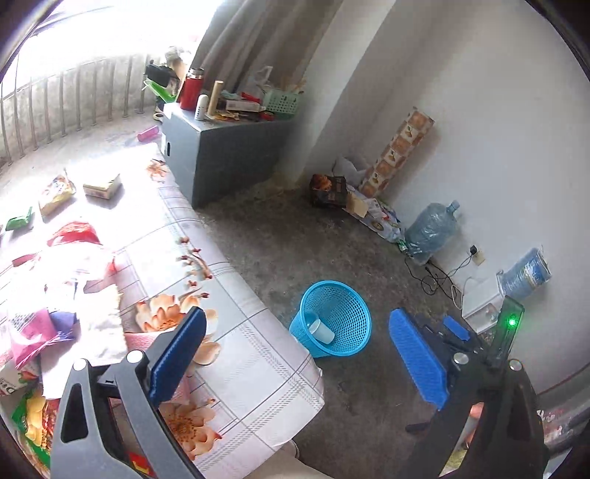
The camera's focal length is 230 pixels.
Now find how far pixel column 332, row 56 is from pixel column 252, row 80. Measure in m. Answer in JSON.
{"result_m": 0.422}
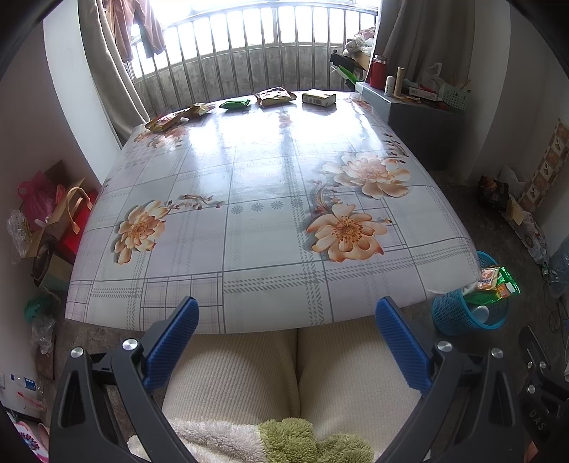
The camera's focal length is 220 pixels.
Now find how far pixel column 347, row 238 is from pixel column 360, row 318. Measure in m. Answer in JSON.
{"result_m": 0.084}
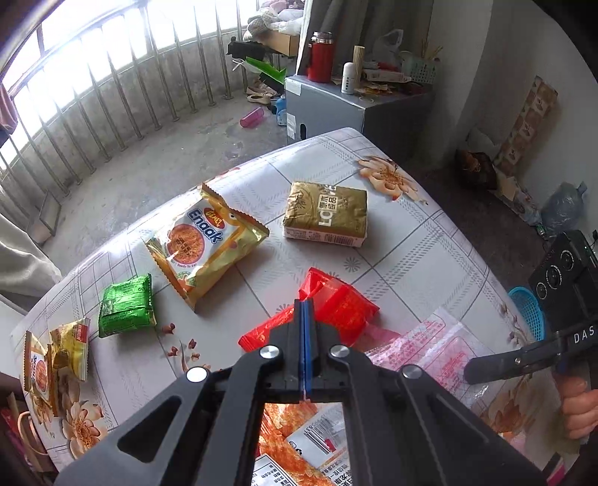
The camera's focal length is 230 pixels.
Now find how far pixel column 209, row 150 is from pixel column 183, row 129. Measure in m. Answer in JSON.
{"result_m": 0.414}
